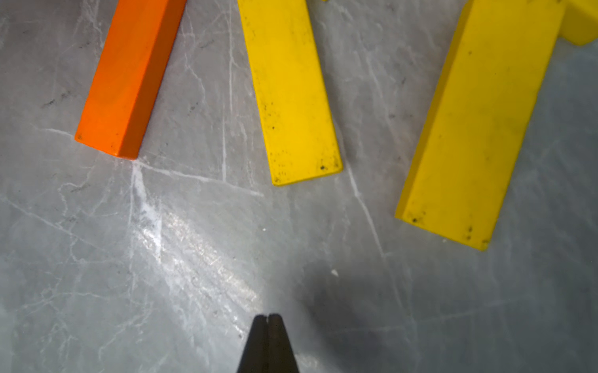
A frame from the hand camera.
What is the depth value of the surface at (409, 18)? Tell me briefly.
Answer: 12.4 cm, roughly.
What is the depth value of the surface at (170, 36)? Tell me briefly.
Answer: 13.0 cm, roughly.
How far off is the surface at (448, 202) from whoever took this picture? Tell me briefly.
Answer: Depth: 10.7 cm.
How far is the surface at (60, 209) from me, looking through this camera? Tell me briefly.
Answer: The camera is 13.6 cm from the surface at (60, 209).
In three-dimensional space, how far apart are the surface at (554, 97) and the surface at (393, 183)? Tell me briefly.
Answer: Close to 6.9 cm.
